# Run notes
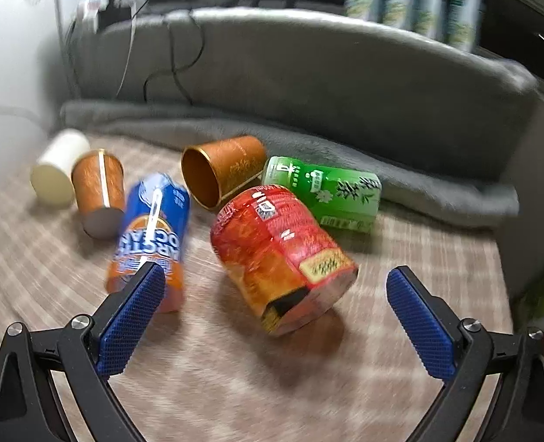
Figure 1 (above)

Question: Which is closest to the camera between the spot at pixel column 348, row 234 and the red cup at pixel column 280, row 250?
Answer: red cup at pixel column 280, row 250

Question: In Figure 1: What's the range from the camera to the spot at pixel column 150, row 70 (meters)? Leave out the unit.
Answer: 0.358

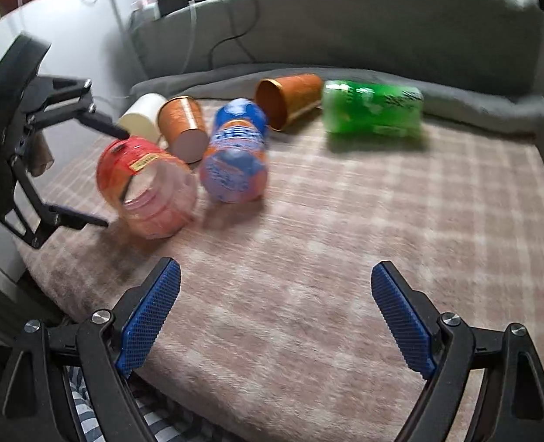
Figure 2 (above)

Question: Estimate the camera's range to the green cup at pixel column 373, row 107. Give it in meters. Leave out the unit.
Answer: 0.263

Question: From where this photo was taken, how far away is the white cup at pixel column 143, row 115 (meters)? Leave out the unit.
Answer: 0.345

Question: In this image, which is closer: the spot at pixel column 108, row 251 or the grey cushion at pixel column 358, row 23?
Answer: spot at pixel column 108, row 251

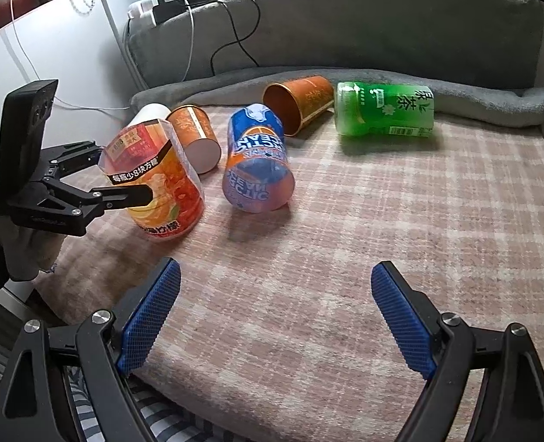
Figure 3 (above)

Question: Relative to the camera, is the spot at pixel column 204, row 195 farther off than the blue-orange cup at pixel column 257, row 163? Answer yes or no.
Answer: yes

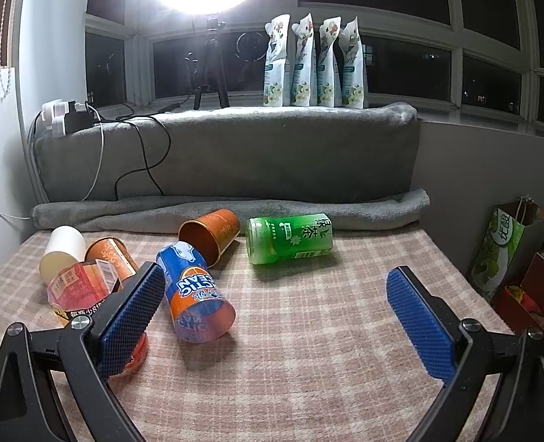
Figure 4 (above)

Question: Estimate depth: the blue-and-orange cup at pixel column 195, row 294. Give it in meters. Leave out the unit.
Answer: 0.247

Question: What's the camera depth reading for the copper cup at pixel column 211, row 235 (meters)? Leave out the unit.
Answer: 0.356

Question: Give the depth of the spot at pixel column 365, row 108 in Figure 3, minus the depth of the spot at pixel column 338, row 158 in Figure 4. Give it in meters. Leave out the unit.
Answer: -0.195

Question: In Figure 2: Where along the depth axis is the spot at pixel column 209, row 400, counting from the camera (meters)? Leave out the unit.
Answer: 0.149

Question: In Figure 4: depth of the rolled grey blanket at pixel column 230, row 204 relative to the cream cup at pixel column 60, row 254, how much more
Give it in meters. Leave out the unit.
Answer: 0.171

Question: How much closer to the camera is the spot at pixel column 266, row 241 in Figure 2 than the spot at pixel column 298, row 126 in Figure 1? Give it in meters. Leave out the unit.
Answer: 0.121

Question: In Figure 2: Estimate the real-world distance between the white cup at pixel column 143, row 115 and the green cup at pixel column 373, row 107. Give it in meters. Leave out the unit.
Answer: 0.318

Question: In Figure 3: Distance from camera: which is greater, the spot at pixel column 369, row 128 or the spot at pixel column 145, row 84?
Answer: spot at pixel column 145, row 84

